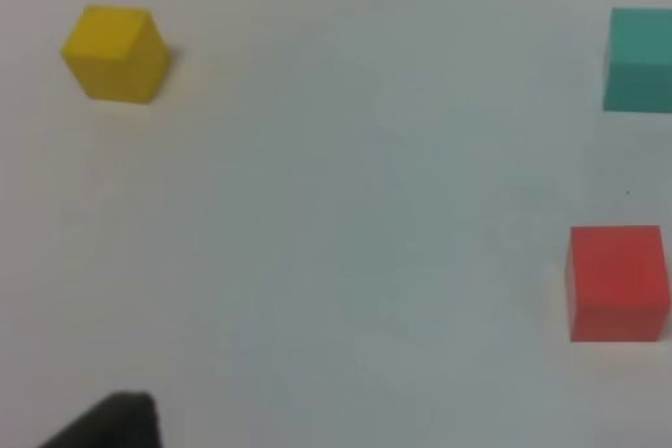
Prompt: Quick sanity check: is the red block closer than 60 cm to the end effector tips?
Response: Yes.

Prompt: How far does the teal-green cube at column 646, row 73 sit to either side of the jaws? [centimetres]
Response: 13.0 cm to the right.

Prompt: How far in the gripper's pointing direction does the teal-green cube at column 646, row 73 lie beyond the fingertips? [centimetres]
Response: Around 32.6 cm.

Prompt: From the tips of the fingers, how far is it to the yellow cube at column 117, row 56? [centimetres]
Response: Around 39.7 cm.

